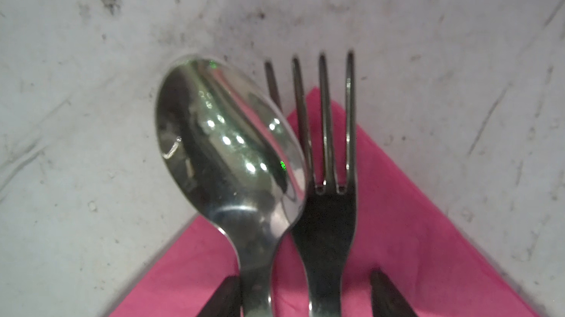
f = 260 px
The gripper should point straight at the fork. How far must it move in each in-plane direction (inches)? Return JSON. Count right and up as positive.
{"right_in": 0.3, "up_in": 0.9}

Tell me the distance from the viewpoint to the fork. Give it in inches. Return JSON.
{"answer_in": 3.4}

